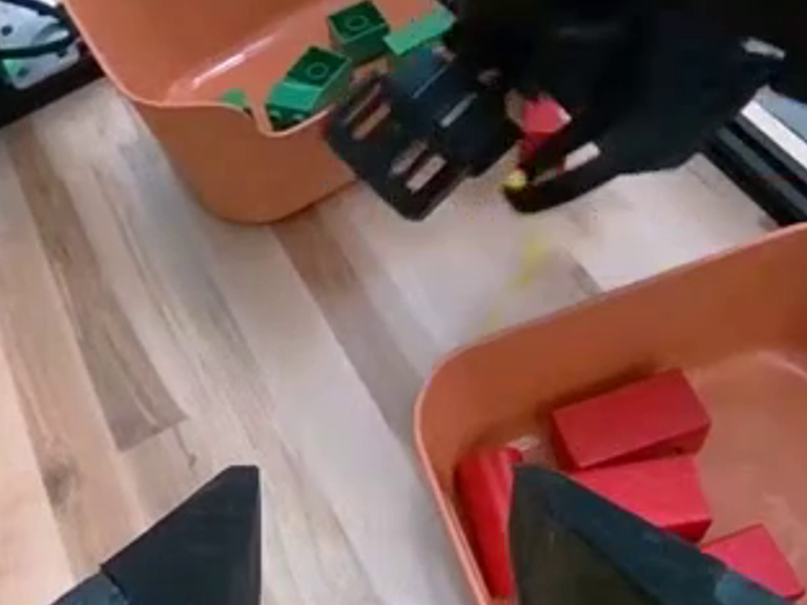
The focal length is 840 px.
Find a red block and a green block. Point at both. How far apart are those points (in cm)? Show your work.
Red block: at (640, 422), depth ≈ 36.1 cm
Green block: at (358, 29), depth ≈ 53.2 cm
Gap in the image plane ≈ 26.2 cm
Depth gap = 53.2 - 36.1 = 17.1 cm
Distance = √(gap in the image plane² + depth gap²) = √(26.2² + 17.1²) = 31.3 cm
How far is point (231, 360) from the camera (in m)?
0.461
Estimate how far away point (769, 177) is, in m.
0.421
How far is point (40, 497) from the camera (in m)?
0.446
